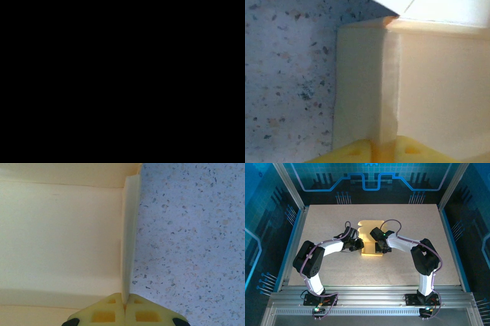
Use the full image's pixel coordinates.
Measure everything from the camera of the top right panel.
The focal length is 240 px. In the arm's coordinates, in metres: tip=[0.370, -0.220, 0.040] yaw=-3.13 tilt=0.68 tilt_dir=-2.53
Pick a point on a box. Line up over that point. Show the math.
Box: pixel (453, 100)
Where the gripper would land: (346, 126)
Offset right in the picture ≈ 0.074 m
Offset up in the picture ≈ 0.002 m
Picture right, in the arm's axes = (cos(yaw), sin(yaw)) = (cos(-3.13), sin(-3.13)) = (-1.000, -0.012)
Picture up, in the arm's axes = (-sin(yaw), cos(yaw)) = (0.012, -1.000)
Move = offset right · picture right + offset up · picture up = 0.074 · (-1.000, -0.012) + 0.002 · (0.012, -1.000) = (-0.074, -0.003) m
Goal = tip + move = (0.370, -0.220) + (-0.074, -0.003) = (0.296, -0.223) m
Length of the move = √((-0.074)² + (-0.003)²) = 0.074 m
Lined up before the move (within 0.02 m)? 0.074 ≥ 0.02, so no
